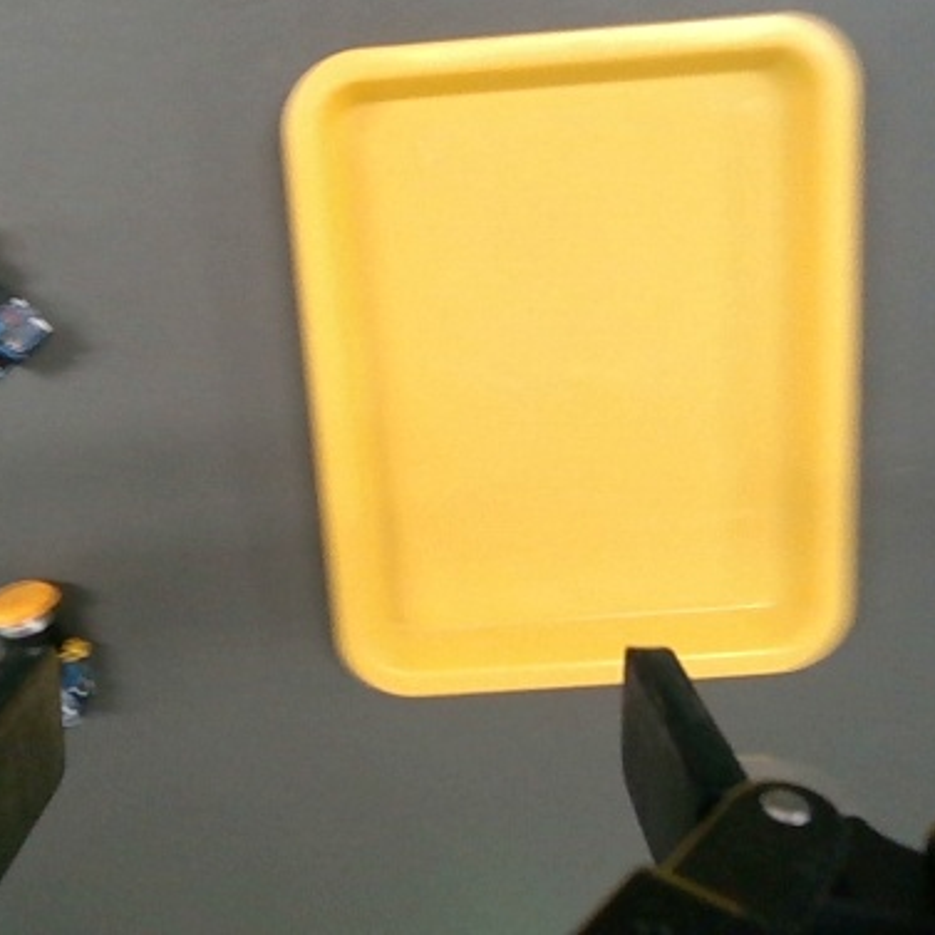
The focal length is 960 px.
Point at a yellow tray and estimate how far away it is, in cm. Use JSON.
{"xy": [574, 241], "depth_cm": 48.6}
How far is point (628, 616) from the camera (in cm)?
53.0
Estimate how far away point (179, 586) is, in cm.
53.9
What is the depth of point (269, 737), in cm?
55.8
